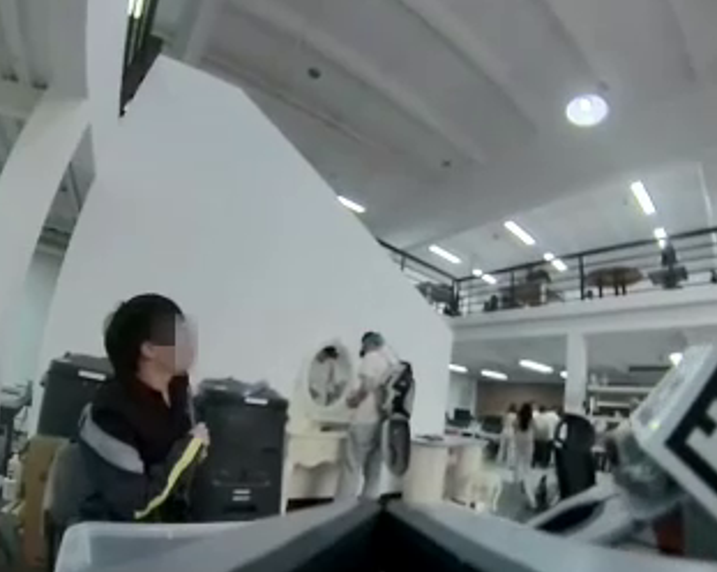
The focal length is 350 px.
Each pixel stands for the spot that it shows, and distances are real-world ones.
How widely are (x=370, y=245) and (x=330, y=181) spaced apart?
16.795 ft

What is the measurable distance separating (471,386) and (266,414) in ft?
29.692

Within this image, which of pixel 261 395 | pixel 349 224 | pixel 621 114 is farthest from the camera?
pixel 621 114

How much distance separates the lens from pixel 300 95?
6091mm

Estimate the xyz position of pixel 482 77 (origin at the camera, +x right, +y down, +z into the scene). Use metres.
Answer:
(1.984, -3.472, 5.168)

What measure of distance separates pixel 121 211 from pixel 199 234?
61.1cm

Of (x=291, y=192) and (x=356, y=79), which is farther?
(x=356, y=79)

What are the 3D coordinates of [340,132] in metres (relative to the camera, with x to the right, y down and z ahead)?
(-0.380, -3.105, 6.842)

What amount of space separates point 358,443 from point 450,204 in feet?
22.050

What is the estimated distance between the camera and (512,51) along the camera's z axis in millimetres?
4625

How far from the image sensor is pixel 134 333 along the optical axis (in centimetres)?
85.7

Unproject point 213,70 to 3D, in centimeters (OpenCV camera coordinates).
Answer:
(-260.9, -394.6, 566.3)

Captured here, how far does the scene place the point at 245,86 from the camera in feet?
19.642

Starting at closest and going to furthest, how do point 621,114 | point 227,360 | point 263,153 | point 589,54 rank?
1. point 227,360
2. point 263,153
3. point 589,54
4. point 621,114

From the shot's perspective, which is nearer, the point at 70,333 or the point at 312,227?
the point at 70,333

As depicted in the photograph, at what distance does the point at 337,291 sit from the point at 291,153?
1.401m

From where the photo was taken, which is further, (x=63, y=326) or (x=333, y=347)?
(x=333, y=347)

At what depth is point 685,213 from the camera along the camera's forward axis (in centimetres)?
599.9

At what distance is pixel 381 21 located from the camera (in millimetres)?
4626

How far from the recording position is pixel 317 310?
10.248ft

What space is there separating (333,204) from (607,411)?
490.7cm

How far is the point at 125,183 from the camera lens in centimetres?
234.2

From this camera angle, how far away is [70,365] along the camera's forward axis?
1419 millimetres
